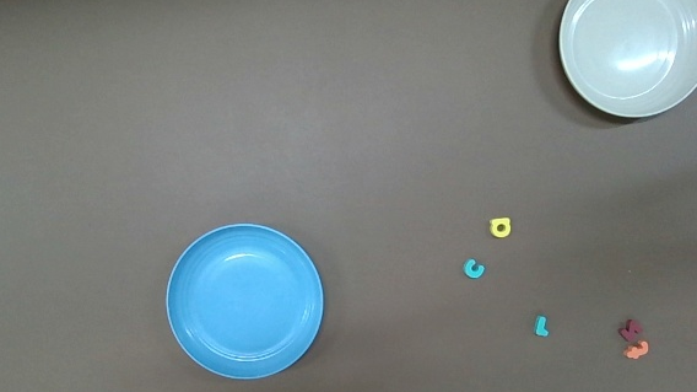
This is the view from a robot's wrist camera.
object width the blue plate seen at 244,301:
7.8 inches
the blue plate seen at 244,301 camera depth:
24.4 inches
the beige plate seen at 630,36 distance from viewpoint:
23.7 inches
